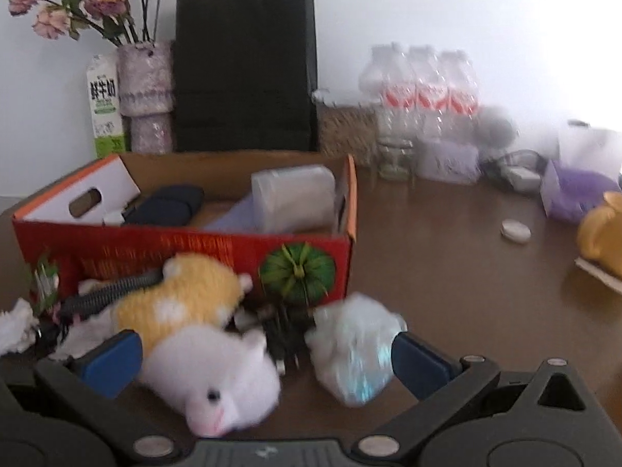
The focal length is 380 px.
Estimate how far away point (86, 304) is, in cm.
23.7
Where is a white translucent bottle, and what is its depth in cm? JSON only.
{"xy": [431, 88], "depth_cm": 61.7}
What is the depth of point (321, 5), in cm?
63.5
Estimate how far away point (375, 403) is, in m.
0.227
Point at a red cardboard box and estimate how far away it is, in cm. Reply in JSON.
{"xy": [102, 251], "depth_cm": 31.7}
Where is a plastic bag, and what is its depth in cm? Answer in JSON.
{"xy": [351, 339], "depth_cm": 21.6}
